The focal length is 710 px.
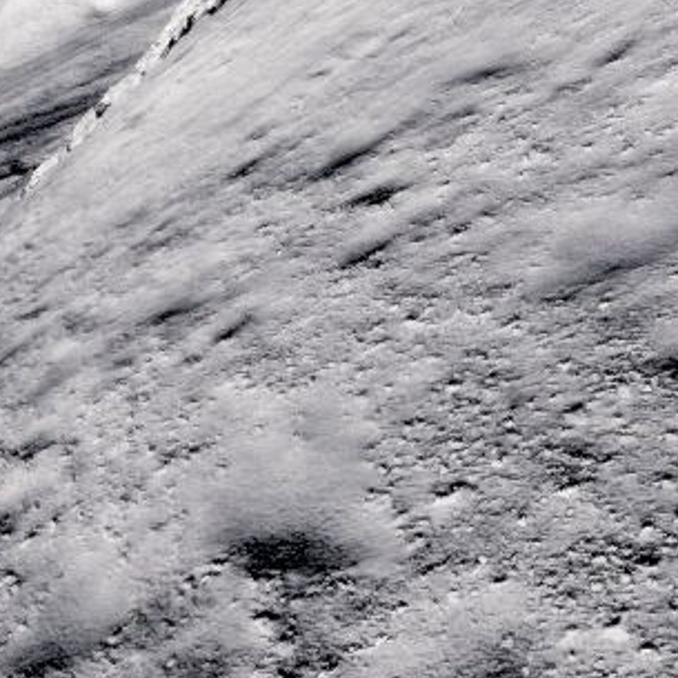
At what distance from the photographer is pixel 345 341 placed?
17.2 feet

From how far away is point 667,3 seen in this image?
686 cm

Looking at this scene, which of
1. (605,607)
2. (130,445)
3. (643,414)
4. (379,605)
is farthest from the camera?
(130,445)

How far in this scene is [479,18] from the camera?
9.07 metres

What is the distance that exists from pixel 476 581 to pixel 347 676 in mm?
699

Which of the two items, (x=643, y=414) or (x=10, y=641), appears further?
(x=10, y=641)

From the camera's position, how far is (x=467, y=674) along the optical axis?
9.16 ft

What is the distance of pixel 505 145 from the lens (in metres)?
6.48

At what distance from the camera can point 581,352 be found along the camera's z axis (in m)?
4.01

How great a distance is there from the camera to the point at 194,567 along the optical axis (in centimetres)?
408

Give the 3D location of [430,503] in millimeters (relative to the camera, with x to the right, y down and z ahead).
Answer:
(447, 835, 3602)

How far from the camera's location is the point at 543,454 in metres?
3.54

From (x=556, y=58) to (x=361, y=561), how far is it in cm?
560

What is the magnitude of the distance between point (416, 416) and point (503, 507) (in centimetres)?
93

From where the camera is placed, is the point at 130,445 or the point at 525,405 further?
the point at 130,445

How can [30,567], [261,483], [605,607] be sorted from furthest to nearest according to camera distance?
[30,567] → [261,483] → [605,607]

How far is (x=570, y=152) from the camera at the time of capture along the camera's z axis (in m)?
5.91

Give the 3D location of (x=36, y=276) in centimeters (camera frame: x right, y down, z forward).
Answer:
(-522, -106, 1187)

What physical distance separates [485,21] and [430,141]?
254 centimetres

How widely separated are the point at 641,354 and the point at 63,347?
6.71 m

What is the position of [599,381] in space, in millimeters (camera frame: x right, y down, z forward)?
(1311, 226, 3775)

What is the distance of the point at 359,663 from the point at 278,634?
51 centimetres

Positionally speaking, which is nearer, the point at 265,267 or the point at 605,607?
the point at 605,607
